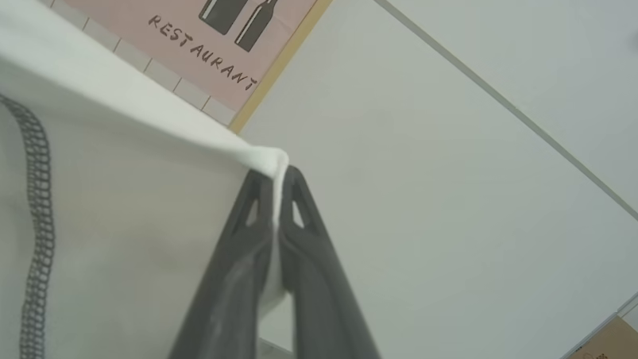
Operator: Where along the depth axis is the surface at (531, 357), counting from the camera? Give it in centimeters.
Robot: 124.2 centimeters
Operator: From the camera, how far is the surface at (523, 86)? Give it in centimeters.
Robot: 81.4 centimeters
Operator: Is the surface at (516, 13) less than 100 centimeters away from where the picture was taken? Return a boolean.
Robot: true
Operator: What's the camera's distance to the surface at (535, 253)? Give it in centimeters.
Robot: 105.5 centimeters
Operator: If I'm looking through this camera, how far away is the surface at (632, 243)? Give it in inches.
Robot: 43.3 inches
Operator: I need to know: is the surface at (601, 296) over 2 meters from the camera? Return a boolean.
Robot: false
